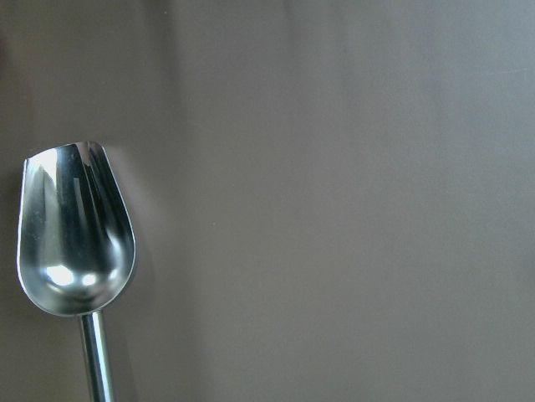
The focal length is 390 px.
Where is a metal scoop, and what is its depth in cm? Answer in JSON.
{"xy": [75, 250], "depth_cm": 32.7}
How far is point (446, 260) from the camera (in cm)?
36.3
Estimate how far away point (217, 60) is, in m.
0.351
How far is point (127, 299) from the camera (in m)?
0.356
